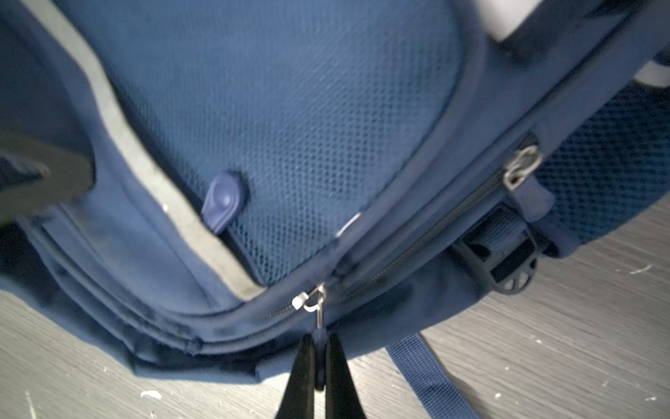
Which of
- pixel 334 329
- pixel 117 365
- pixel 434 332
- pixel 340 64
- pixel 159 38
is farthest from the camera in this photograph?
pixel 117 365

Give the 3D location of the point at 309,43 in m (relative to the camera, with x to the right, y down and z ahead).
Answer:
(-0.004, -0.042, 0.062)

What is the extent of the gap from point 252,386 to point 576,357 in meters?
0.209

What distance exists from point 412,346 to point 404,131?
0.140 metres

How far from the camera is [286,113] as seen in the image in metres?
0.067

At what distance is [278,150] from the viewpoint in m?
0.068

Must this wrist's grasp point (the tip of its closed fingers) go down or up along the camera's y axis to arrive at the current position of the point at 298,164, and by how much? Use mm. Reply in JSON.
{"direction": "up", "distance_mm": 63}

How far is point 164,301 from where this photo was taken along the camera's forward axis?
89 millimetres

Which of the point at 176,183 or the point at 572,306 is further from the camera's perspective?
the point at 572,306

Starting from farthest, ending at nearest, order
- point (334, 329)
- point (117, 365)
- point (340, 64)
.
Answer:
point (117, 365) → point (334, 329) → point (340, 64)

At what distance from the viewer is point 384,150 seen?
6.2cm

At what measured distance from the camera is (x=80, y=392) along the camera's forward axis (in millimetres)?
186

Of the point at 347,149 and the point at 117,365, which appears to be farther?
the point at 117,365

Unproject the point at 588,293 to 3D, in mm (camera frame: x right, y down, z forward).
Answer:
(159, 46, 141)

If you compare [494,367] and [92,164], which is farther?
[494,367]

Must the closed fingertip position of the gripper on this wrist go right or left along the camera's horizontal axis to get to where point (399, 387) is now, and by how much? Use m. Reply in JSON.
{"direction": "right", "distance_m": 0.048}

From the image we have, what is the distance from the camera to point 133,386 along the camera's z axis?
0.592 feet

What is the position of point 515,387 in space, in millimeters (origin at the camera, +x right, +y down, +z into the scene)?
(118, 103, 146)

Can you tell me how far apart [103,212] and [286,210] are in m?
0.077

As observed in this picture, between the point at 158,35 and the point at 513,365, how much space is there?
23.8 cm

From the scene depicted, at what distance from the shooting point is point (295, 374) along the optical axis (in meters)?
0.068

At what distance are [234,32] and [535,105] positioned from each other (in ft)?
0.309

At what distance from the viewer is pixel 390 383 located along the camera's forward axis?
15.5 centimetres

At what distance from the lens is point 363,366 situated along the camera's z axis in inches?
6.18

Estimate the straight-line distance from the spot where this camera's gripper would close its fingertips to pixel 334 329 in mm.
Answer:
36

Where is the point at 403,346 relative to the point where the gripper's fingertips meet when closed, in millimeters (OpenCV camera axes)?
(50, 31, 56)

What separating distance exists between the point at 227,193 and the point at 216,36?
4.6cm
